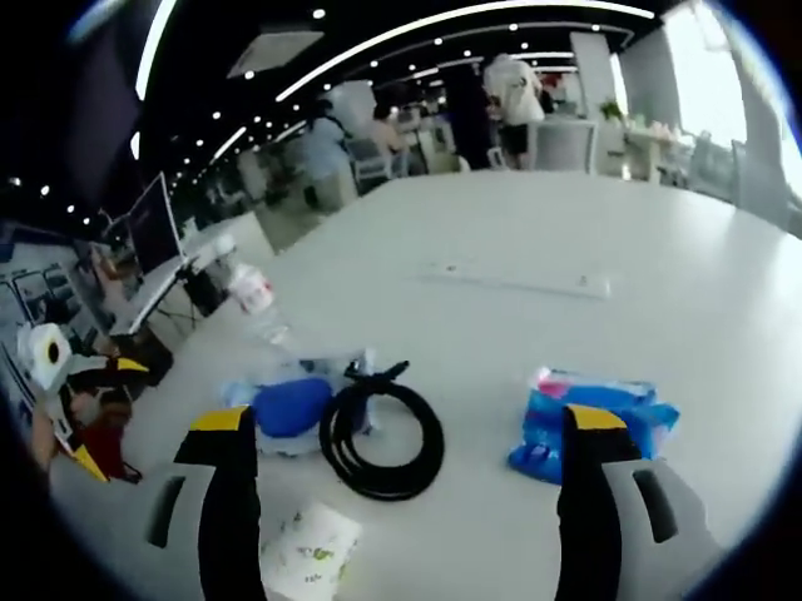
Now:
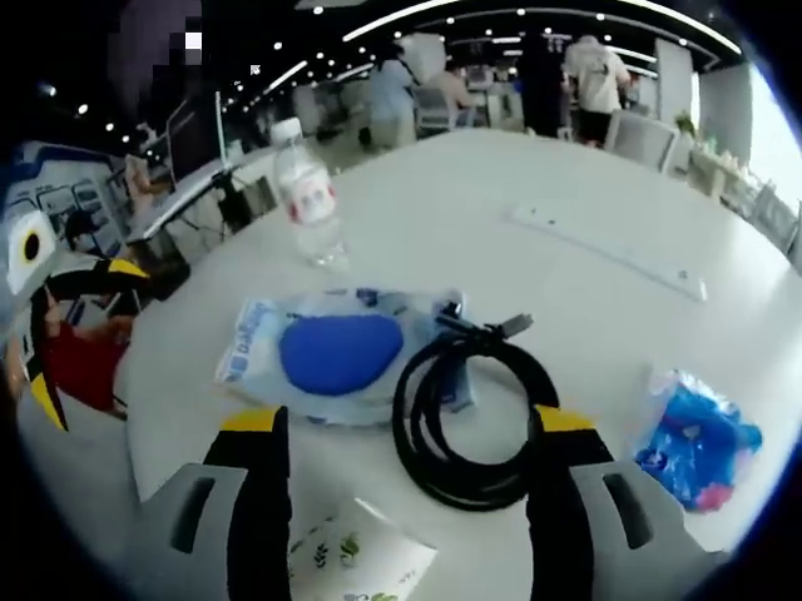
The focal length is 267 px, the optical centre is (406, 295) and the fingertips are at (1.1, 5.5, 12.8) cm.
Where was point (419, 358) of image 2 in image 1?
[335, 402]
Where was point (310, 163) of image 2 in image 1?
[249, 264]
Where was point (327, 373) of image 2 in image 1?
[285, 422]
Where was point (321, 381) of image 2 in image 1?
[282, 428]
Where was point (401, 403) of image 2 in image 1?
[328, 434]
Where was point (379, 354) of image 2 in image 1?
[316, 404]
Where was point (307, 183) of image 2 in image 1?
[249, 283]
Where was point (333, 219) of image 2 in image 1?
[273, 309]
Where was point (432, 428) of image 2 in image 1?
[349, 447]
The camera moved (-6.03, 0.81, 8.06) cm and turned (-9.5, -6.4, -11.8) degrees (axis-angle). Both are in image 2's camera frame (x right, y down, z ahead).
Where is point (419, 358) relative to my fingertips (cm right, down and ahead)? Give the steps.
In image 1: (335, 402)
Lens distortion: too large to triangulate
Estimated depth ≈ 16.2 cm
Right of the camera = (x − centre x) × depth / focal length = (419 − 406) × 16.2 / 267 = 0.8 cm
Down from the camera = (y − centre y) × depth / focal length = (358 − 295) × 16.2 / 267 = 3.8 cm
Offset = (right, down, depth) − fingertips = (0.8, 3.8, 16.2) − (1.1, 5.5, 12.8) = (-0.3, -1.7, 3.4) cm
Is that point where the fingertips would close? no
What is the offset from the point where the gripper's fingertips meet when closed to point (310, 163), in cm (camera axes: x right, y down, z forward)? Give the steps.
In image 1: (249, 264)
Lens distortion: too large to triangulate
Estimated depth ≈ 23.4 cm
Right of the camera ≈ -9.7 cm
Down from the camera ≈ -13.4 cm
Offset = (right, down, depth) − fingertips = (-9.7, -13.4, 23.4) − (1.1, 5.5, 12.8) = (-10.8, -18.9, 10.6) cm
Is that point where the fingertips would close? no
